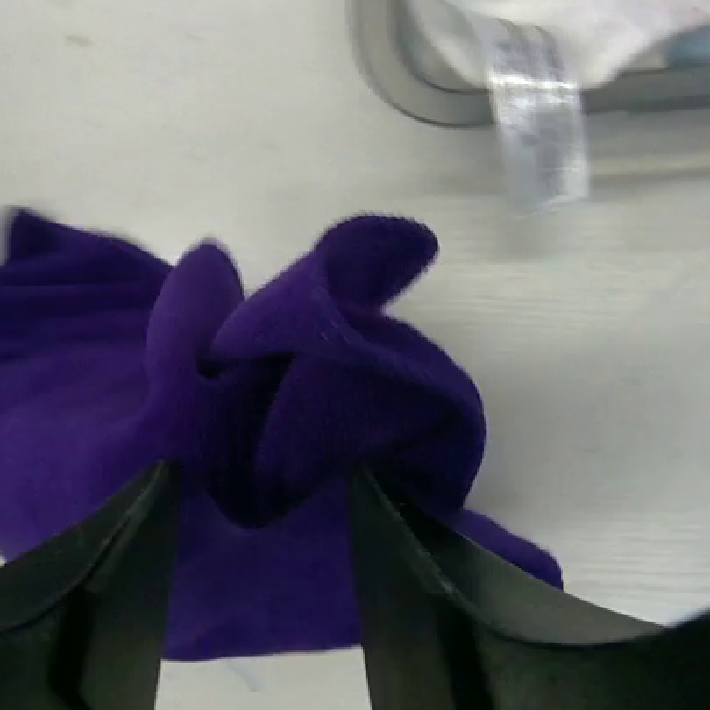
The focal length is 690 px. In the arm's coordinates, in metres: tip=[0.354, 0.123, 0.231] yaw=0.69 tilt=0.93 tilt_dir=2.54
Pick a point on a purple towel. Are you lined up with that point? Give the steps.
Purple towel: at (297, 376)
Where the gripper would land, going straight down: (260, 477)
Error right in the image ≈ 0.011 m
Error up in the image ≈ 0.022 m
Image right, in the arm's axes = (cos(yaw), sin(yaw)) = (cos(0.69), sin(0.69)) = (0.771, 0.637)
Image up, in the arm's axes = (-sin(yaw), cos(yaw)) = (-0.637, 0.771)
Move = error right × image right + error up × image up = 0.011 × (0.771, 0.637) + 0.022 × (-0.637, 0.771) = (-0.006, 0.024) m
Goal = tip + move = (0.354, 0.123) + (-0.006, 0.024) = (0.348, 0.147) m
Distance to move = √((-0.006)² + 0.024²) = 0.025 m
Lined up (within 0.02 m)? 0.025 ≥ 0.02, so no
